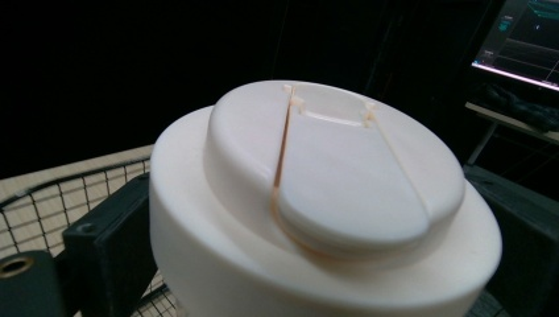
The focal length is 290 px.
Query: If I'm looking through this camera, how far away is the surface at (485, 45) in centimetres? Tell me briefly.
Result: The depth is 136 centimeters.
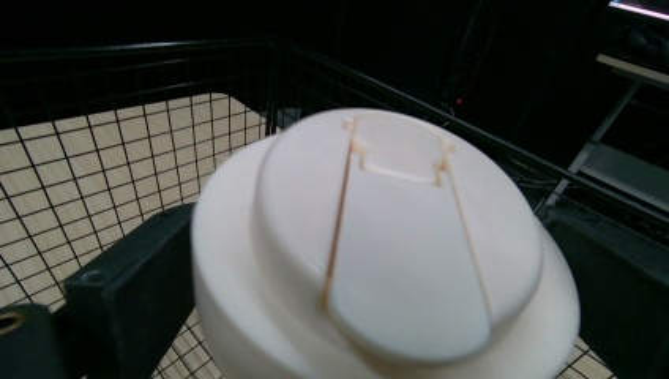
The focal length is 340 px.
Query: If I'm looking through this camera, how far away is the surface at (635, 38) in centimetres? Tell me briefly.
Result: The depth is 97 centimeters.
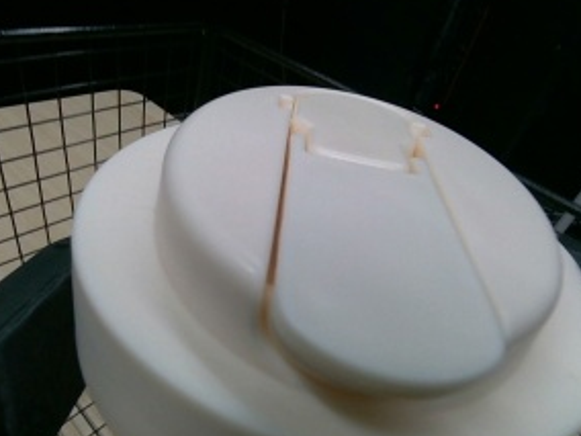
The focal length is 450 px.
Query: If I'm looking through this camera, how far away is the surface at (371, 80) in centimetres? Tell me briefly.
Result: The depth is 144 centimeters.
